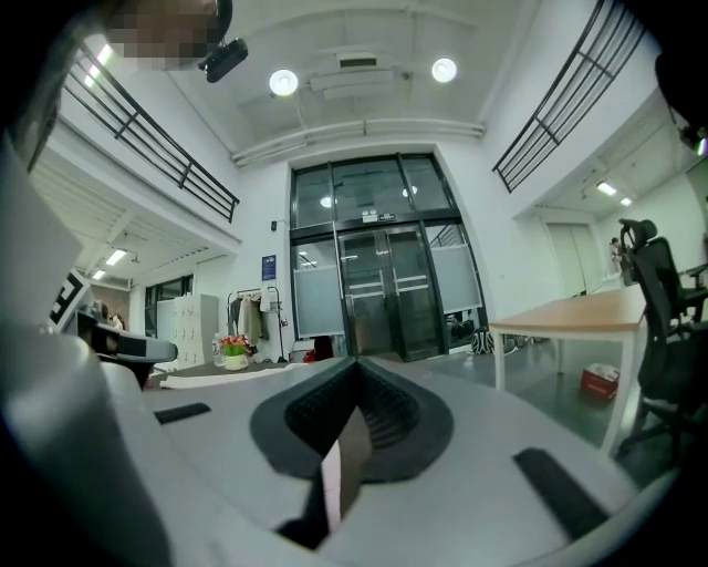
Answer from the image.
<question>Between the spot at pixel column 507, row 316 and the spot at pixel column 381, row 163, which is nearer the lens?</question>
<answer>the spot at pixel column 507, row 316</answer>
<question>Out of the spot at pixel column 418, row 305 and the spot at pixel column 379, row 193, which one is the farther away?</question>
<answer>the spot at pixel column 379, row 193</answer>
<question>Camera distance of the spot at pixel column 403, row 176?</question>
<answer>10.8 feet</answer>
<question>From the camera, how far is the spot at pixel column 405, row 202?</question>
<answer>10.6 feet</answer>
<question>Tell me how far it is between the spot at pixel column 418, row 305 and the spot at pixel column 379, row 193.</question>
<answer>7.9 feet</answer>
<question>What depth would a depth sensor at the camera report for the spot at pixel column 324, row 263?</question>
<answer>10.1 feet</answer>
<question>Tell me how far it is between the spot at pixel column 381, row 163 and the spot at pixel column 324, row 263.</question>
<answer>8.9 feet</answer>
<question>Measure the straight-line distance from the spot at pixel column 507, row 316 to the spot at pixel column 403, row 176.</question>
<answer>11.4 feet</answer>
